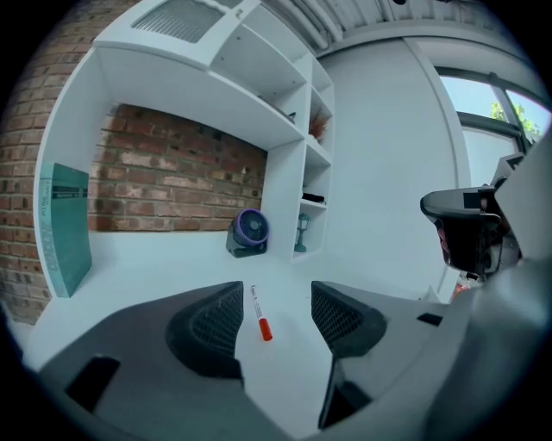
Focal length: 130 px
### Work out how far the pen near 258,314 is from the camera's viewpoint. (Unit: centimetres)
around 21.5 centimetres

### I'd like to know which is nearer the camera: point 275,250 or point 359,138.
point 275,250

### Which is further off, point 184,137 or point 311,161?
point 311,161

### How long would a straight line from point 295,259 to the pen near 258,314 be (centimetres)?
around 32.2 centimetres

